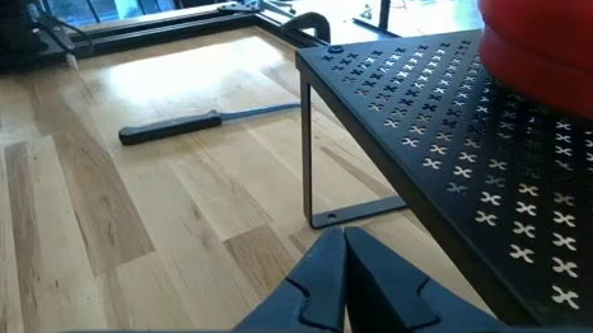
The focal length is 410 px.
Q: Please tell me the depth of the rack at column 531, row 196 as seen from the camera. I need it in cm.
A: About 13.7 centimeters.
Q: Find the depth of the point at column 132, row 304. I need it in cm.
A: About 26.8 centimeters.
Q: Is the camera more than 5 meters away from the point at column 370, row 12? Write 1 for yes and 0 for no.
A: 0
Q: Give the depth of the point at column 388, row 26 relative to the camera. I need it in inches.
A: About 138.4 inches.
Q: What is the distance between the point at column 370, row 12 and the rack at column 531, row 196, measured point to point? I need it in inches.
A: About 148.3 inches.
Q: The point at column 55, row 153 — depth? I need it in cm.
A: About 41.9 centimeters.
